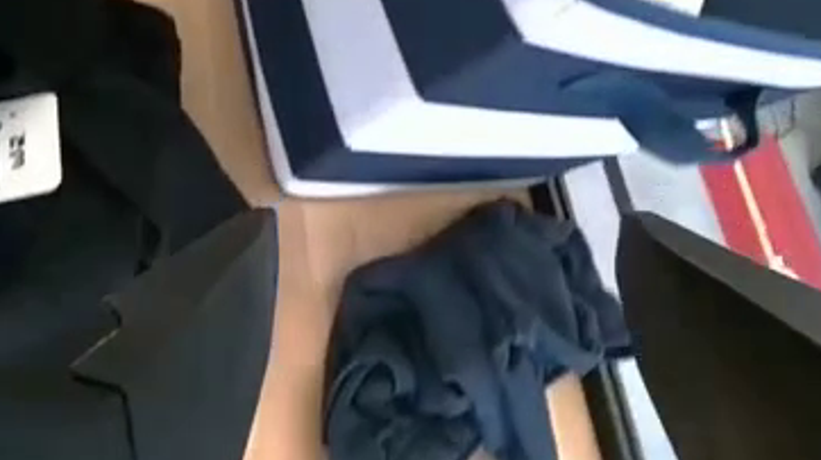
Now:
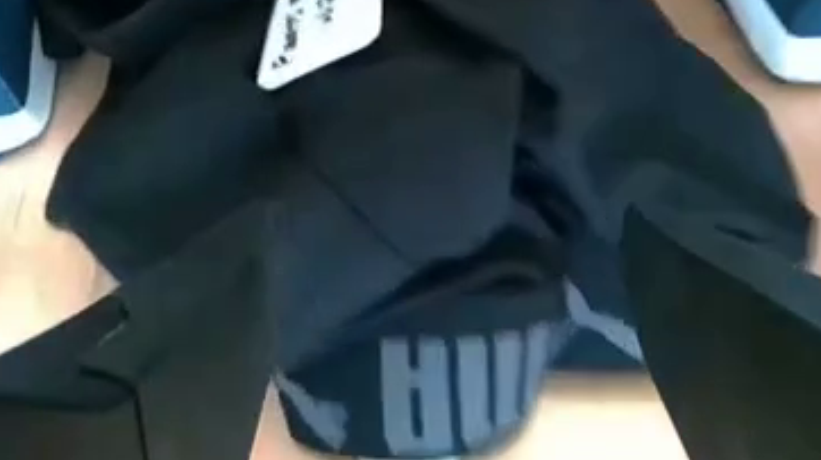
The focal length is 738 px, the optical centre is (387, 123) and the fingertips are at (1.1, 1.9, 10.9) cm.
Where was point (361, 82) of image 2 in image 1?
[45, 210]
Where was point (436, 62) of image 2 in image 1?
[94, 203]
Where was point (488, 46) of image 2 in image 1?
[125, 198]
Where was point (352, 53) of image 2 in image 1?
[43, 193]
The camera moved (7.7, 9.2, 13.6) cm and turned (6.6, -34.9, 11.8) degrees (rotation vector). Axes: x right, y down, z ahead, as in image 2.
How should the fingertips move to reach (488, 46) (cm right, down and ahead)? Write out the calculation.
In image 1: (125, 198)
Lens distortion: small
Corrected for the turn = (125, 198) rotated by (-6.6, 34.9, -11.8) degrees = (617, 290)
Shift in y = 290 - 46 = 244 px
Pixels from centre = 290 - 123 = 167 px
Depth = (focal length * move down - pixels from centre * move ahead) / shift = (738 * 9.2 - 167 * 13.6) / 244 = (6789.6 - 2271.2) / 244 = 4518.4 / 244 = 18.5 cm
Right of the camera = (x - centre x) * depth / focal length = (488 - 387) * 18.5 / 738 = 2.5 cm
Down from the camera = (y - centre y) * depth / focal length = (46 - 123) * 18.5 / 738 = -1.9 cm
Offset = (right, down, depth) - fingertips = (2.5, -1.9, 18.5) - (1.1, 1.9, 10.9) = (1.4, -3.8, 7.6) cm
Would closing now pinch that exact spot? no
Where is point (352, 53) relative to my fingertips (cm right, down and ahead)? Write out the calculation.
In image 1: (43, 193)
Lens distortion: small
Corrected for the turn = (43, 193) rotated by (-6.6, 34.9, -11.8) degrees = (541, 293)
Shift in y = 293 - 53 = 240 px
Pixels from centre = 293 - 123 = 170 px
Depth = (focal length * move down - pixels from centre * move ahead) / shift = (738 * 9.2 - 170 * 13.6) / 240 = (6789.6 - 2312) / 240 = 4477.6 / 240 = 18.7 cm
Right of the camera = (x - centre x) * depth / focal length = (352 - 387) * 18.7 / 738 = -0.9 cm
Down from the camera = (y - centre y) * depth / focal length = (53 - 123) * 18.7 / 738 = -1.8 cm
Offset = (right, down, depth) - fingertips = (-0.9, -1.8, 18.7) - (1.1, 1.9, 10.9) = (-2.0, -3.7, 7.8) cm
Would closing now pinch that exact spot? no
